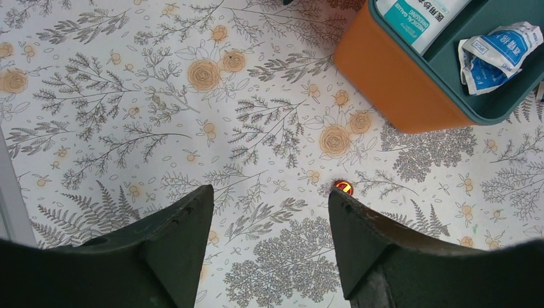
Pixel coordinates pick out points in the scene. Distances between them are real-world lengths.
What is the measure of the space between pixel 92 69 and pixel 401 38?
0.34m

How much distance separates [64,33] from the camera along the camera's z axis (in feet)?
1.08

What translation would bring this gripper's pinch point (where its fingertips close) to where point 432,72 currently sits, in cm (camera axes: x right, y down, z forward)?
(13.3, -8.9, 7.6)

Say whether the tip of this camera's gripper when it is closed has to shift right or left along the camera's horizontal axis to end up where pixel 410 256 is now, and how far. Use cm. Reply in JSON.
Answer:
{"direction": "right", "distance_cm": 3.2}

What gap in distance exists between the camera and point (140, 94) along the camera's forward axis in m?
0.33

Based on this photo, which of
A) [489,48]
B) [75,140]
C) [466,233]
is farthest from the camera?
[466,233]

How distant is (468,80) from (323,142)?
0.16 meters

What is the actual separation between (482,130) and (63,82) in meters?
0.54

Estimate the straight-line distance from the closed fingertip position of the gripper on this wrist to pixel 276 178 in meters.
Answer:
0.20

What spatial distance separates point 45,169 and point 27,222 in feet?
0.21

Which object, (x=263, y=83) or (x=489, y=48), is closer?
(x=489, y=48)

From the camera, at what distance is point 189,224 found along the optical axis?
0.11 meters

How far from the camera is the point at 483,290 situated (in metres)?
0.04

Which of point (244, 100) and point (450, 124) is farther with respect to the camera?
point (244, 100)

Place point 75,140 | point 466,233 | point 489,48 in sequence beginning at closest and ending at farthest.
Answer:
1. point 489,48
2. point 75,140
3. point 466,233

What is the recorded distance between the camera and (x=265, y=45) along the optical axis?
1.135 ft

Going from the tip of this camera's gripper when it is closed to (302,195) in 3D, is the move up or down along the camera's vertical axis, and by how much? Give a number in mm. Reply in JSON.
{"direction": "down", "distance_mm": 29}

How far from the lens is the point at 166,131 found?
0.34 metres

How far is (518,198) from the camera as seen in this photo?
0.37 meters

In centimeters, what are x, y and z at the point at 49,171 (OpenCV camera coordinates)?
(-26.7, 1.7, 32.5)

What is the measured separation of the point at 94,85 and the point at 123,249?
34.1cm

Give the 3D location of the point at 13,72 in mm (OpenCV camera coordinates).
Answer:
(-308, -100, 324)

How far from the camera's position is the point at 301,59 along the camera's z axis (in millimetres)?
349

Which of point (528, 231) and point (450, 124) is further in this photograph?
point (528, 231)

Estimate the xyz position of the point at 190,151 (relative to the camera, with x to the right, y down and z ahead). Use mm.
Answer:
(-101, -7, 337)

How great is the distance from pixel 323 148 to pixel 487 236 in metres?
0.25

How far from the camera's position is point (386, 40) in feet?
0.77
